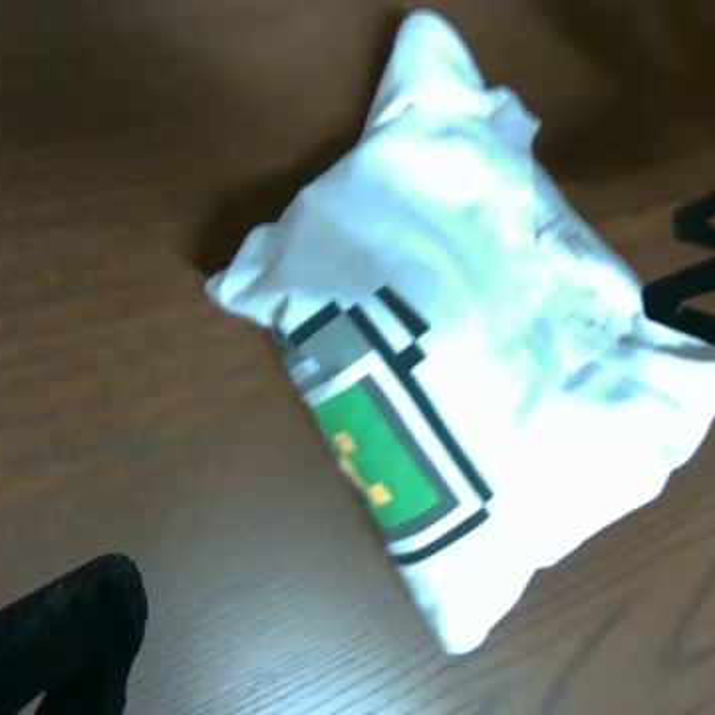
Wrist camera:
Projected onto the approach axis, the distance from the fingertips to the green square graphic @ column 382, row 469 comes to 14.1 cm.
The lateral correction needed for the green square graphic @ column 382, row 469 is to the left.
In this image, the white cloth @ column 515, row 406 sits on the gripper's right.
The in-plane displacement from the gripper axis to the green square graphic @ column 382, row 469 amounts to 2.6 cm to the left and 8.1 cm down.
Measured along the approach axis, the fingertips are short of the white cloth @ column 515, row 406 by 17.2 cm.
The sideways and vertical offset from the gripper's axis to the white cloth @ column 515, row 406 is 2.9 cm to the right and 7.0 cm down.
